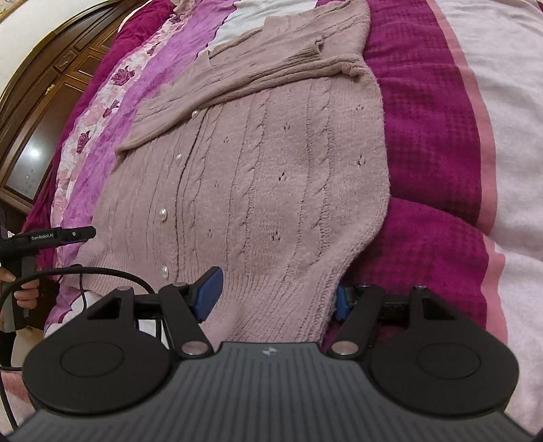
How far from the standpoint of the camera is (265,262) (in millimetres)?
183

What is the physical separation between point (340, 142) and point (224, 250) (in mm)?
129

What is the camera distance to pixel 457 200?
0.129 meters

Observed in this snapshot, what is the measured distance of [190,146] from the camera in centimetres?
28.8

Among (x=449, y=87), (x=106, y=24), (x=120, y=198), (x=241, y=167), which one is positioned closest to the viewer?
(x=449, y=87)

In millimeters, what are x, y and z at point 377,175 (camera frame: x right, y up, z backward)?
(68, 22, -151)

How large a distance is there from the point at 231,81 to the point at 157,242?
0.211m

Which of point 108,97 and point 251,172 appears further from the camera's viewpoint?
point 108,97

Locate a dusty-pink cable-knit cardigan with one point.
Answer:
(272, 177)

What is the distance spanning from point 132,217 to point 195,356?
31.6 centimetres

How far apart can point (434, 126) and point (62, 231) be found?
43.4cm

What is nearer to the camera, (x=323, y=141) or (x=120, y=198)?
(x=323, y=141)

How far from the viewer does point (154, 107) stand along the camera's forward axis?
43.1 cm

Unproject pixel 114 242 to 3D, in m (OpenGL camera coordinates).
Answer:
(-0.240, -0.049, -0.333)

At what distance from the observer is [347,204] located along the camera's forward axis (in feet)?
0.515

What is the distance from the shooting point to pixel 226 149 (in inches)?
9.80

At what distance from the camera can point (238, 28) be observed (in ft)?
1.448

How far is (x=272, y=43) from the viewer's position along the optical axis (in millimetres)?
310

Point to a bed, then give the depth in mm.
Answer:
[424,112], 158 mm
